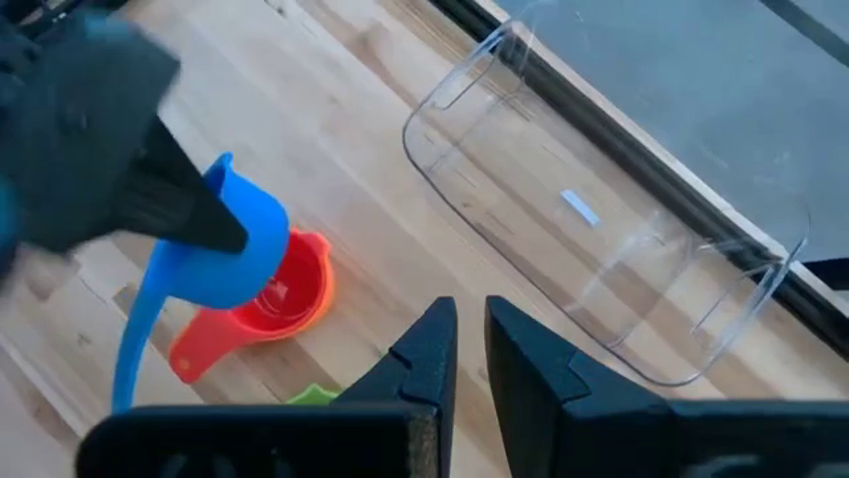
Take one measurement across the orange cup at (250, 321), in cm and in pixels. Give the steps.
True span ≈ 14.5 cm
Endpoints: (183, 380), (328, 255)
Span in the image = √((328 − 183)² + (380 − 255)²) = 191 px
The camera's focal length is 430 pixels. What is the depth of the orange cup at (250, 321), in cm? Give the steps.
Depth = focal length × true span / span in the image = 430 × 14.5 / 191 = 32.6 cm
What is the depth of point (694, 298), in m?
0.383
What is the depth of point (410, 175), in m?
0.399
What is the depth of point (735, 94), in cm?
44.3
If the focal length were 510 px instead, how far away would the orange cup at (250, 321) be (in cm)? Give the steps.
Depth = focal length × true span / span in the image = 510 × 14.5 / 191 = 38.7 cm
